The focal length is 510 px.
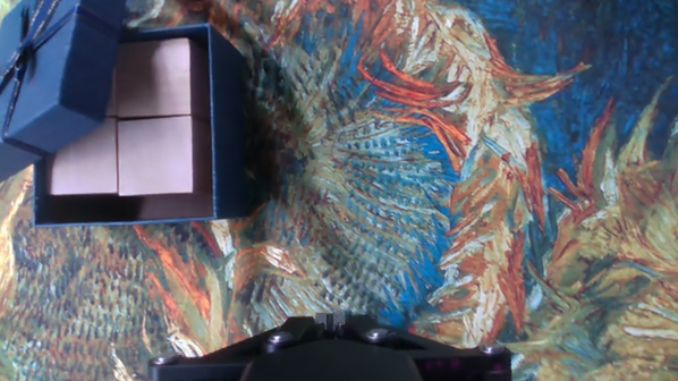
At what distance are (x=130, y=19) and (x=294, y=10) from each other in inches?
5.93

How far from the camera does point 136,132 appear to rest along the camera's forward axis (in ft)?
1.29

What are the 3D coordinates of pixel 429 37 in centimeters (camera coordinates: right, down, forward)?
(7.6, -12.8, 42.9)

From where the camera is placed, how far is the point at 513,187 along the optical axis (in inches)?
16.38

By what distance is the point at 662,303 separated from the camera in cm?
39.8

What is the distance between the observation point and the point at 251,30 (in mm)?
442

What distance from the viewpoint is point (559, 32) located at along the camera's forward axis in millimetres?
416

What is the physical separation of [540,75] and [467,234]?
0.14 meters

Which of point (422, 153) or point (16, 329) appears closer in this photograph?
point (422, 153)

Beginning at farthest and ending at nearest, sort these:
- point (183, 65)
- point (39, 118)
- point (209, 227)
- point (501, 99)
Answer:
point (209, 227), point (501, 99), point (183, 65), point (39, 118)

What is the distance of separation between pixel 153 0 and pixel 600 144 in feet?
1.32

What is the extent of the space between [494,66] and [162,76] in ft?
0.88

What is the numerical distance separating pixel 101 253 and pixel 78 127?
15.4cm

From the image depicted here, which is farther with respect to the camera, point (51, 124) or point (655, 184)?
point (655, 184)

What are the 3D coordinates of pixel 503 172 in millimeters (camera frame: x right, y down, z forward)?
(134, -14, 417)

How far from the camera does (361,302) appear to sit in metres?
0.43

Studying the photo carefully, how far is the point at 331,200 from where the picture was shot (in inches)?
17.15

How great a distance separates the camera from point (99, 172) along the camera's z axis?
1.303ft

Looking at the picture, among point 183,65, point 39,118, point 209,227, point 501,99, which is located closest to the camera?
point 39,118

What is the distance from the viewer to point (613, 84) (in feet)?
1.34

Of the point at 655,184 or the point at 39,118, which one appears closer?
the point at 39,118

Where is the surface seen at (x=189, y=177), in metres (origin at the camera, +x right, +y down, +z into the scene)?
(-0.113, -0.010, 0.388)
